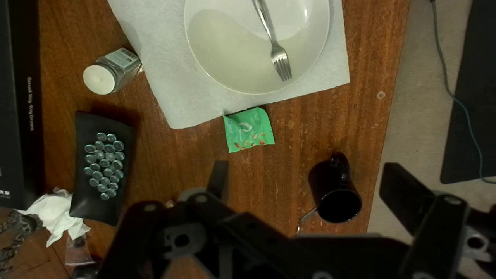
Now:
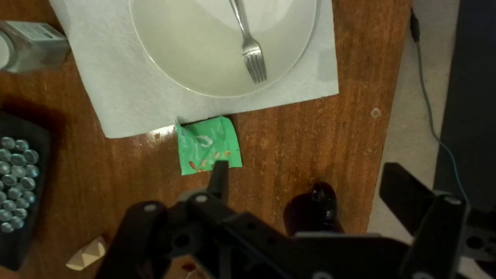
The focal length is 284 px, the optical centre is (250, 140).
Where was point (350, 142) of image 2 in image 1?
[360, 119]
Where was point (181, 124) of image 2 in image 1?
[226, 114]
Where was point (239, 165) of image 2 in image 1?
[272, 142]
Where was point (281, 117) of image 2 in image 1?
[303, 104]
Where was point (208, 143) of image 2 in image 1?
[249, 128]
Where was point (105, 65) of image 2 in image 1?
[168, 75]
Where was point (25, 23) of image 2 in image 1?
[113, 53]
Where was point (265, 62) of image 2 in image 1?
[290, 64]
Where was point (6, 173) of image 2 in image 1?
[101, 158]
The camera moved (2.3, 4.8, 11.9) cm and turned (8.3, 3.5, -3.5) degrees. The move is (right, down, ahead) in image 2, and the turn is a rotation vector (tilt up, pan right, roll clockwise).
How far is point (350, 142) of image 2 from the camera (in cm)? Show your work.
Same point in image 1: (360, 119)
Lens distortion: small
Corrected for the turn = (360, 119) rotated by (-8.3, -3.5, 3.5) degrees = (340, 166)
Shift in y = 166 − 142 = 24 px
Pixels from centre = 166 − 140 = 26 px
Depth = (focal length × move down − pixels from centre × move ahead) ÷ shift = (284 × 4.8 − 26 × 11.9) ÷ 24 = (1363.2 − 309.4) ÷ 24 = 1053.8 ÷ 24 = 43.9 cm
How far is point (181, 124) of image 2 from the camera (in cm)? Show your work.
Same point in image 1: (226, 114)
Lens distortion: small
Corrected for the turn = (226, 114) rotated by (-8.3, -3.5, 3.5) degrees = (209, 153)
Shift in y = 153 − 124 = 29 px
Pixels from centre = 153 − 140 = 13 px
Depth = (focal length × move down − pixels from centre × move ahead) ÷ shift = (284 × 4.8 − 13 × 11.9) ÷ 29 = (1363.2 − 154.7) ÷ 29 = 1208.5 ÷ 29 = 41.7 cm
